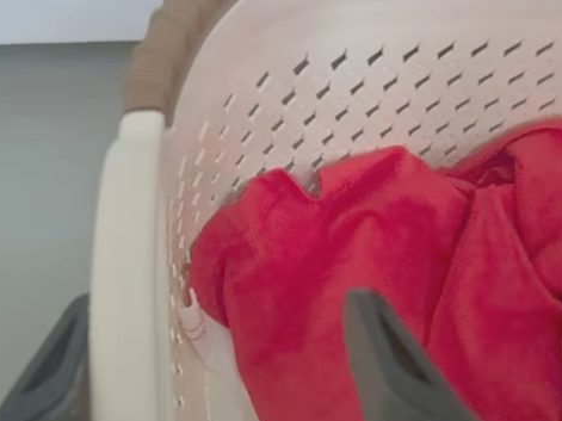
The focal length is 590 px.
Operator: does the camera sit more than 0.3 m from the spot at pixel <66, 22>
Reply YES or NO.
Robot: NO
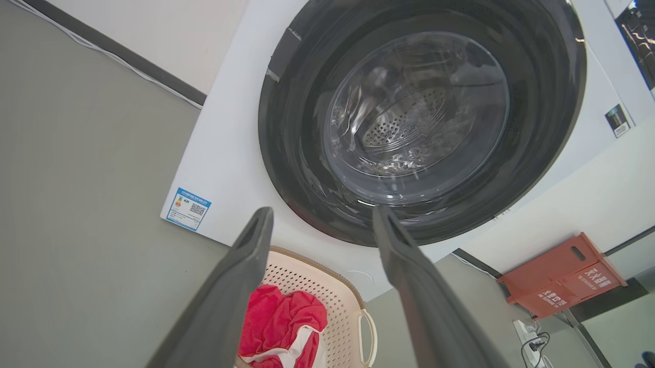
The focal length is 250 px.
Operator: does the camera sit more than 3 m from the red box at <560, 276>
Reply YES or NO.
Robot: NO
